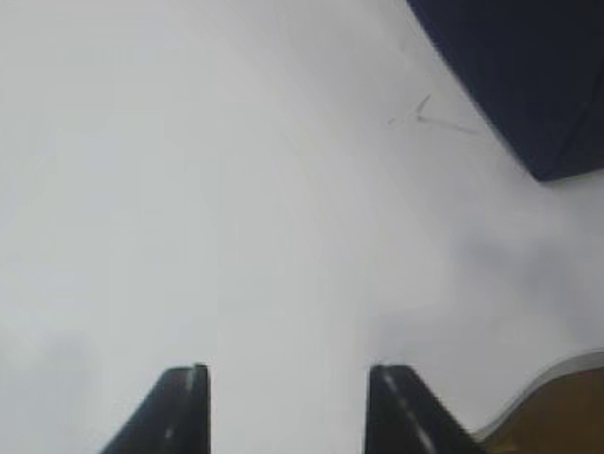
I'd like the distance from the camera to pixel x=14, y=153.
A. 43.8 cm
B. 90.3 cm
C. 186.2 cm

A

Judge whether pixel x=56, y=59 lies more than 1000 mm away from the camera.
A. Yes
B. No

B

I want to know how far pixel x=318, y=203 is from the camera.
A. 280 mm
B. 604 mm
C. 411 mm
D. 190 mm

C

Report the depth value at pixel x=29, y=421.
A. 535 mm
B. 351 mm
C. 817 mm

B

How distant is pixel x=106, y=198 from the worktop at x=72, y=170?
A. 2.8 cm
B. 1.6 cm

A

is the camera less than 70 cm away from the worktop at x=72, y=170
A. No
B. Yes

B

